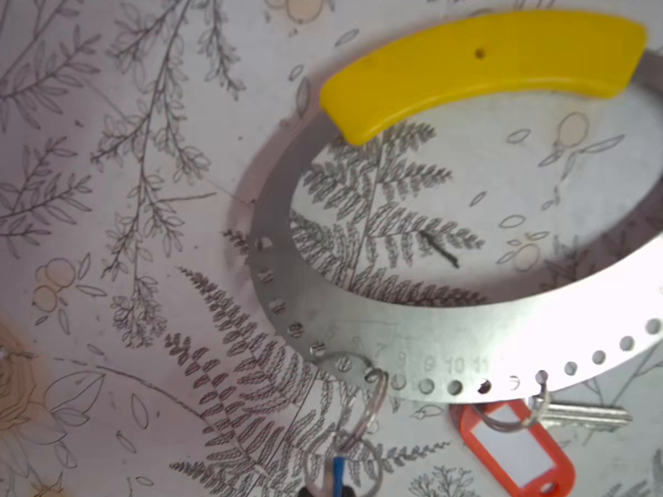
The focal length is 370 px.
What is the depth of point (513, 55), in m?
0.093
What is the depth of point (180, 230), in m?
0.113
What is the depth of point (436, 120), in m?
0.102
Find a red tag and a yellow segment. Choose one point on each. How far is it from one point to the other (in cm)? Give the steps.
Red tag: at (524, 457), depth ~ 12.4 cm
Yellow segment: at (542, 49), depth ~ 9.2 cm
Difference across the image ~ 11.0 cm
Depth difference = 12.4 - 9.2 = 3.2 cm
Straight-line distance = sqrt(difference across the image**2 + depth difference**2) = sqrt(11.0**2 + 3.2**2) = 11.5 cm
